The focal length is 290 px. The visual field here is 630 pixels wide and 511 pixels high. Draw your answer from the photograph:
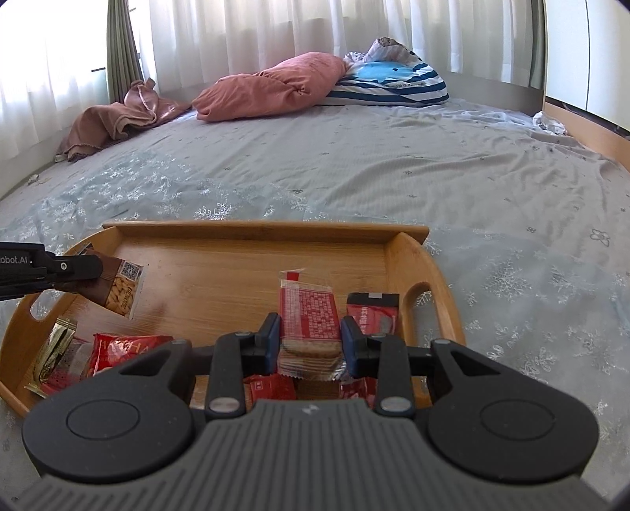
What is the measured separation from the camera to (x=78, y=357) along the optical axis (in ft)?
0.473

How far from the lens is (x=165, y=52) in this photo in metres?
1.260

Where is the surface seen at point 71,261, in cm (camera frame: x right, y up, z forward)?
(-16.0, -0.7, 14.8)

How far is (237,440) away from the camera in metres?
0.045

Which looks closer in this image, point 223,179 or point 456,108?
point 223,179

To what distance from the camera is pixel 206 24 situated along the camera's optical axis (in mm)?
1165

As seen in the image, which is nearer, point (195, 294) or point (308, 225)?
point (195, 294)

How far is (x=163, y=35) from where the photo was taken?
1188 mm

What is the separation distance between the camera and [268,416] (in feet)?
0.173

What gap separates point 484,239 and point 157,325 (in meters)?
0.326

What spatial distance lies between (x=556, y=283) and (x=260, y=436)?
0.297m

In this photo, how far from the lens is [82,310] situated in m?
0.216

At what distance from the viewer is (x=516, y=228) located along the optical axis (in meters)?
0.291

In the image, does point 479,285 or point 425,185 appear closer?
point 479,285

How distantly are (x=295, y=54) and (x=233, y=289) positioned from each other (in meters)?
1.452

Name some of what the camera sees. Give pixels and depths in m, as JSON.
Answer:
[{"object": "red cracker packet", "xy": [309, 318], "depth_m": 0.136}, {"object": "brown blanket", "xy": [118, 114], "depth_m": 0.920}, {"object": "blue striped pillow", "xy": [390, 79], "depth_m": 0.961}, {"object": "grey snowflake sheet", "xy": [354, 169], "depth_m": 0.445}, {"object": "wooden tray", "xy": [252, 230], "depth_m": 0.286}, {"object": "pink pillow", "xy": [272, 87], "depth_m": 0.848}]

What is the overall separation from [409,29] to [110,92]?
1.637 metres

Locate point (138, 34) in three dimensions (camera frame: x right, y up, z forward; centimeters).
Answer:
(-103.4, 129.7, 115.5)
